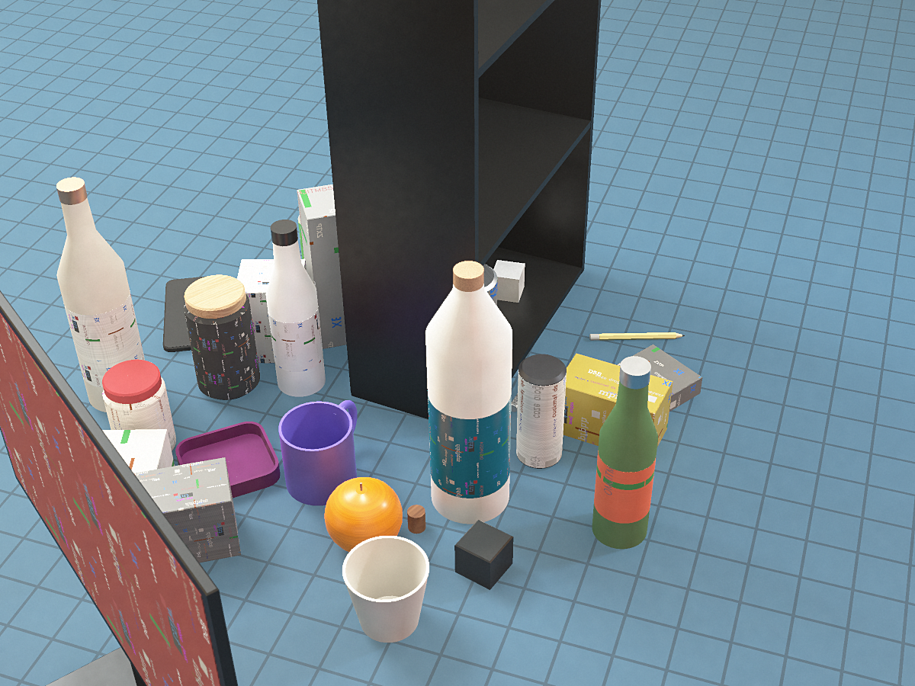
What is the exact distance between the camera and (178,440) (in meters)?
1.49

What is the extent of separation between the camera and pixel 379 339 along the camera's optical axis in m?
1.47

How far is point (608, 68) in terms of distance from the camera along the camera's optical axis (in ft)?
7.34

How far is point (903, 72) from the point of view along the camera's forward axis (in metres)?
2.21

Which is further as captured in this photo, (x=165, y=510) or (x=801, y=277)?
(x=801, y=277)

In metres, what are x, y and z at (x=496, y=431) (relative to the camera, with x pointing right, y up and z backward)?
(0.041, -0.092, -1.305)

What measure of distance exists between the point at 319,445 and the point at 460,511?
19.5 cm

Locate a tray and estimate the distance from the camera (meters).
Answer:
(240, 453), 1.465 meters

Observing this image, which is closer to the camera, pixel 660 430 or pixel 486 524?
pixel 486 524

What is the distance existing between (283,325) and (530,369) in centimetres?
30.9

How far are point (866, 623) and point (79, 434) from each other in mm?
816

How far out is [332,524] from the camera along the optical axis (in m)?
1.31

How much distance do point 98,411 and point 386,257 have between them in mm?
427

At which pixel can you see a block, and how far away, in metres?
(483, 554), 1.284 metres

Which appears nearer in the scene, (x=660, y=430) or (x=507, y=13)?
(x=507, y=13)

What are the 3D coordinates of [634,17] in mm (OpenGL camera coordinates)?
(341, 627, -2407)

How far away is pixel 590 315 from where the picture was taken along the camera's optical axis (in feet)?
5.48

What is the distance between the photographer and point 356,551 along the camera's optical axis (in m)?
1.25

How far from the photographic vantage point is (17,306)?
5.580ft
